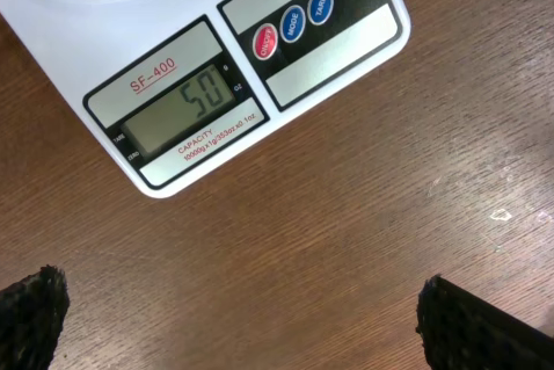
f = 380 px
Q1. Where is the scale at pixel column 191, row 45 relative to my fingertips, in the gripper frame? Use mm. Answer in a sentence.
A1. It's 25 millimetres left, 45 millimetres up and 101 millimetres forward.

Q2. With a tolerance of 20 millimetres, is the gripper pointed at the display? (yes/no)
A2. No.

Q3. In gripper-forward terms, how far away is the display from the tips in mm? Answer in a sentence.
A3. It's 99 millimetres.

